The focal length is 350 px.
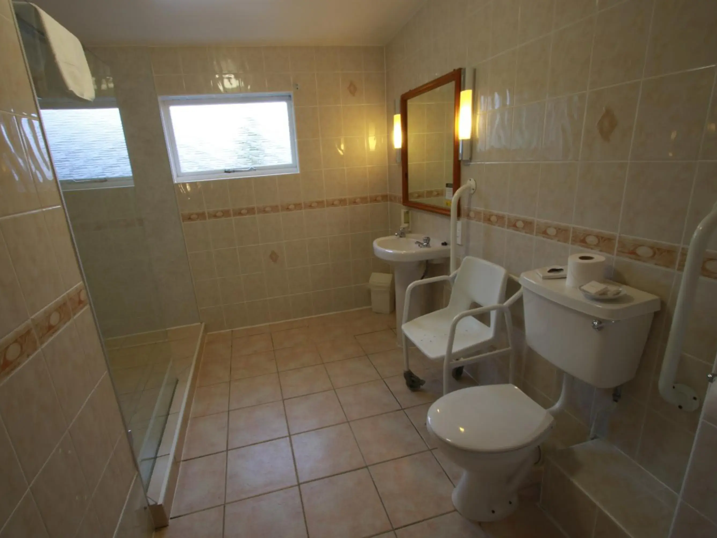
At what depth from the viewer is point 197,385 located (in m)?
2.32

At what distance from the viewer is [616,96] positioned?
3.88ft

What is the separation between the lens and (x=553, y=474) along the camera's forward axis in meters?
1.38

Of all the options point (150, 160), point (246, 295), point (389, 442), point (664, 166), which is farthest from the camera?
point (246, 295)

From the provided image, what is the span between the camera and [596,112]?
4.11ft

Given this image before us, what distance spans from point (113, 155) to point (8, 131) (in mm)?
1147

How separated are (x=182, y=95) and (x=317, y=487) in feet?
8.87

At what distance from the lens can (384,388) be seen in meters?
2.20

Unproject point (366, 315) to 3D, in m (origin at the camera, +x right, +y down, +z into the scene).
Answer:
(0.06, 0.43, 3.23)

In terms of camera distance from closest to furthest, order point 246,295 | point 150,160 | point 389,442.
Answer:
point 389,442 < point 150,160 < point 246,295

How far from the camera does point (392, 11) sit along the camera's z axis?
2.22 m

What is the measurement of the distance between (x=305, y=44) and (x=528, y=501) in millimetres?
3099

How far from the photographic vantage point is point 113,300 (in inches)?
58.0

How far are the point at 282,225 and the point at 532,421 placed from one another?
2300mm

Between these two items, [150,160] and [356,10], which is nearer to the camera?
[356,10]

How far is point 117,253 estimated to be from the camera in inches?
66.1

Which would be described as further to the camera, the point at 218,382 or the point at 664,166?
the point at 218,382

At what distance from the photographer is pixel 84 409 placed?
3.26ft

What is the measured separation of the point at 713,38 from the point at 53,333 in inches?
73.8

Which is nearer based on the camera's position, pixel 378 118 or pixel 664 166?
pixel 664 166

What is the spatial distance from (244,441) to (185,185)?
193cm

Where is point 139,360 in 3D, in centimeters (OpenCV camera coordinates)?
(-113, 47, 175)

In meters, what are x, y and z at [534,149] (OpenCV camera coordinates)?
(0.74, -0.51, 1.53)
